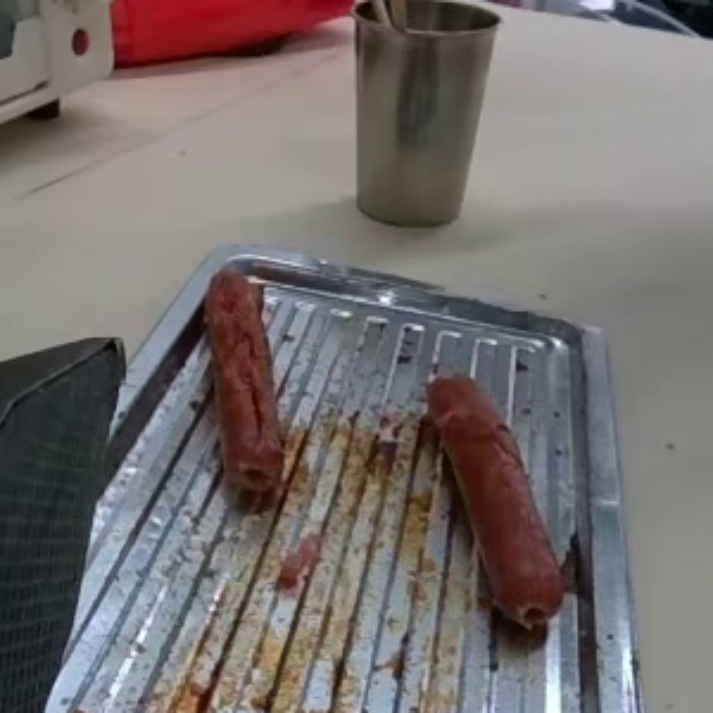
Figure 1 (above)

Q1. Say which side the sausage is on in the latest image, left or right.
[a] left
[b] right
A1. b

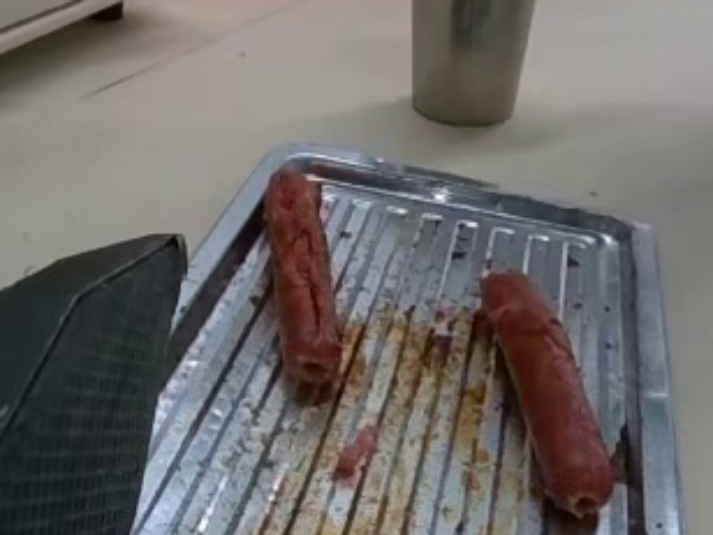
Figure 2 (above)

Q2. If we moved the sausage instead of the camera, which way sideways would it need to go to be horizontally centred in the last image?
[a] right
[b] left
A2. b

